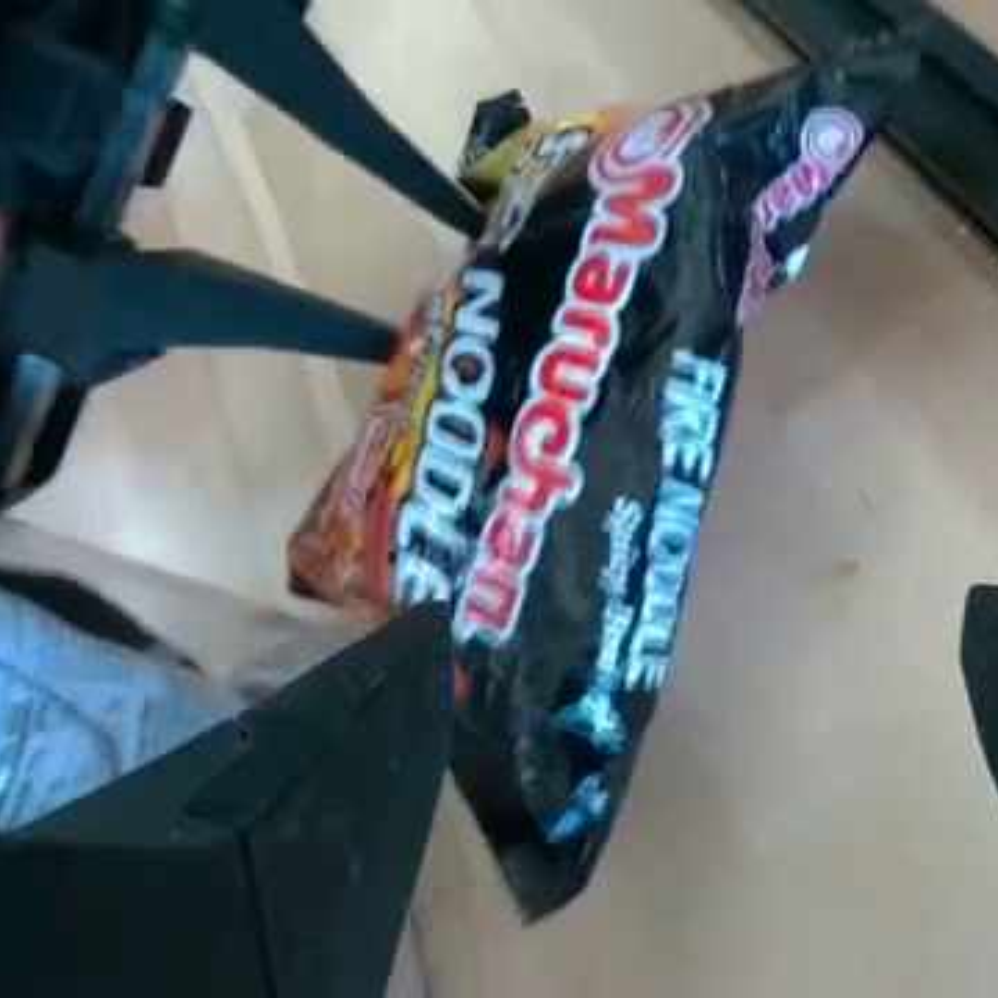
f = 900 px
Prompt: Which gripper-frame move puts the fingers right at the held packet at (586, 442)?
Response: 1.5 cm left, 1.2 cm up and 4.5 cm forward

